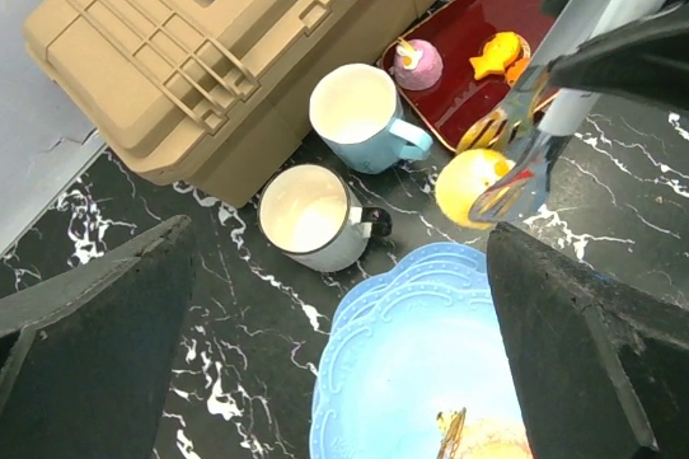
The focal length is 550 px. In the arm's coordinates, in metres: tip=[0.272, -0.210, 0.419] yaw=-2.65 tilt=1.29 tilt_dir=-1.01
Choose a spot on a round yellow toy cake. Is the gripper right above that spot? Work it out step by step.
Round yellow toy cake: at (468, 184)
Where the gripper would land: (421, 317)
Gap right in the image ≈ 0.034 m
Gap up in the image ≈ 0.083 m
Image right, in the arm's axes = (cos(yaw), sin(yaw)) = (cos(-2.65), sin(-2.65)) = (-0.882, -0.472)
Image up, in the arm's axes = (-sin(yaw), cos(yaw)) = (0.472, -0.882)
Move = gap right × image right + gap up × image up = 0.034 × (-0.882, -0.472) + 0.083 × (0.472, -0.882) = (0.009, -0.089) m
Target = tip + move = (0.272, -0.210) + (0.009, -0.089) = (0.281, -0.299) m
Distance to move = √(0.009² + (-0.089)²) = 0.089 m
Lined up (within 0.02 m)? 0.089 ≥ 0.02, so no
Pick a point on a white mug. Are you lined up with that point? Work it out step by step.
White mug: at (309, 214)
Where the gripper would land: (421, 317)
Gap right in the image ≈ -0.110 m
Gap up in the image ≈ 0.110 m
Image right, in the arm's axes = (cos(yaw), sin(yaw)) = (cos(-2.65), sin(-2.65)) = (-0.882, -0.472)
Image up, in the arm's axes = (-sin(yaw), cos(yaw)) = (0.472, -0.882)
Move = gap right × image right + gap up × image up = -0.110 × (-0.882, -0.472) + 0.110 × (0.472, -0.882) = (0.149, -0.045) m
Target = tip + move = (0.272, -0.210) + (0.149, -0.045) = (0.421, -0.255) m
Distance to move = √(0.149² + (-0.045)²) = 0.156 m
Lined up (within 0.02 m)? 0.156 ≥ 0.02, so no
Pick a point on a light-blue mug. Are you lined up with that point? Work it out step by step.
Light-blue mug: at (360, 112)
Where the gripper would land: (421, 317)
Gap right in the image ≈ -0.057 m
Gap up in the image ≈ 0.196 m
Image right, in the arm's axes = (cos(yaw), sin(yaw)) = (cos(-2.65), sin(-2.65)) = (-0.882, -0.472)
Image up, in the arm's axes = (-sin(yaw), cos(yaw)) = (0.472, -0.882)
Move = gap right × image right + gap up × image up = -0.057 × (-0.882, -0.472) + 0.196 × (0.472, -0.882) = (0.143, -0.146) m
Target = tip + move = (0.272, -0.210) + (0.143, -0.146) = (0.415, -0.356) m
Distance to move = √(0.143² + (-0.146)²) = 0.204 m
Lined up (within 0.02 m)? 0.204 ≥ 0.02, so no
